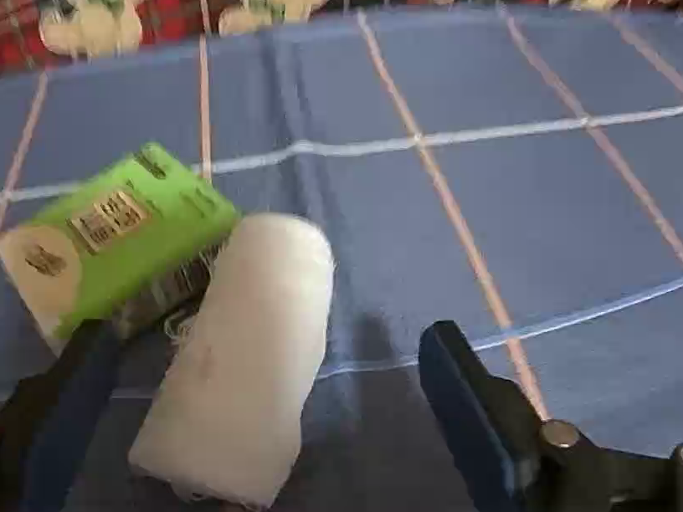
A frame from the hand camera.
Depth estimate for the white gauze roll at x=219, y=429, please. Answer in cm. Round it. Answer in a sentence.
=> In this image, the depth of the white gauze roll at x=219, y=429 is roughly 11cm.
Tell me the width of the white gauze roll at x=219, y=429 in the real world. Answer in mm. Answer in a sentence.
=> In reality, the white gauze roll at x=219, y=429 is 35mm wide.
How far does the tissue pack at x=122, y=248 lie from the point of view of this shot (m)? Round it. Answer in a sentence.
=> The range from the camera to the tissue pack at x=122, y=248 is 0.15m.
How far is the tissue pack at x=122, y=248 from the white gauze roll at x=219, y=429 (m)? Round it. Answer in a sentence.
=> A straight line from the tissue pack at x=122, y=248 to the white gauze roll at x=219, y=429 would be 0.06m long.
